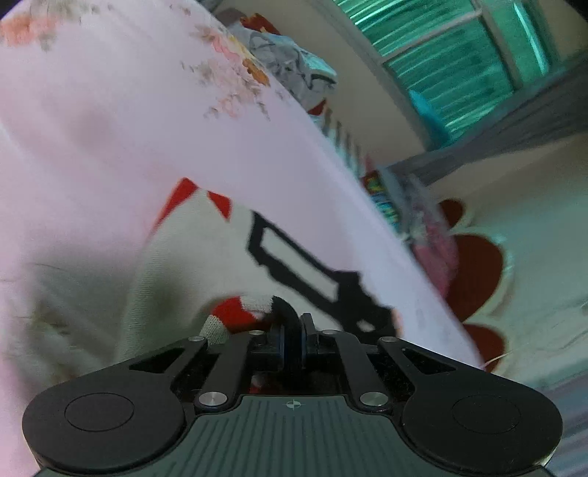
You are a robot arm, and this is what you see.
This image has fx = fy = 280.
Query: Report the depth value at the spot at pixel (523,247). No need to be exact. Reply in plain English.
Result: Depth: 4 ft.
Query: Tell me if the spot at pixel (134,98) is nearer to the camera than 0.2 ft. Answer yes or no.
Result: No.
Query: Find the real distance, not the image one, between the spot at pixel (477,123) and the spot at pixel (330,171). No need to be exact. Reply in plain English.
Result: I get 6 ft.
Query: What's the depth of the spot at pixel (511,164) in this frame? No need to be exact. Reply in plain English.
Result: Maybe 5 ft.
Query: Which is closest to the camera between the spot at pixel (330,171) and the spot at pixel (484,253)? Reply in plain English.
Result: The spot at pixel (330,171) is closest.
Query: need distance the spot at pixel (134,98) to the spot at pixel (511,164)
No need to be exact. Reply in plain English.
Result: Just about 8 ft.
